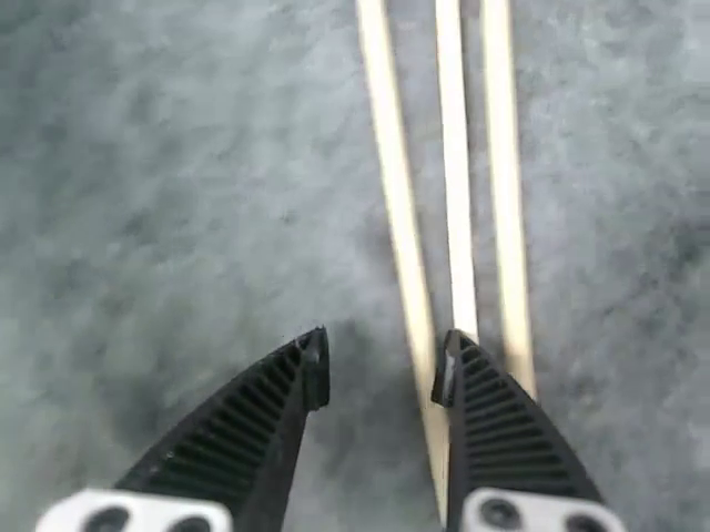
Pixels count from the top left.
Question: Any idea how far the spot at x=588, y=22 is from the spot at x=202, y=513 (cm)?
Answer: roughly 14.1 cm

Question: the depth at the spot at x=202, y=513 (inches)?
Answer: roughly 2.8 in

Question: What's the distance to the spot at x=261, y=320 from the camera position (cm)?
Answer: roughly 13.4 cm

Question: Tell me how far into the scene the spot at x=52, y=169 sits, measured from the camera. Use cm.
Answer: roughly 13.6 cm

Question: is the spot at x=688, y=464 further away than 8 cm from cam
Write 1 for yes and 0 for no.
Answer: 1

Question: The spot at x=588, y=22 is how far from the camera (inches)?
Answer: roughly 5.1 in

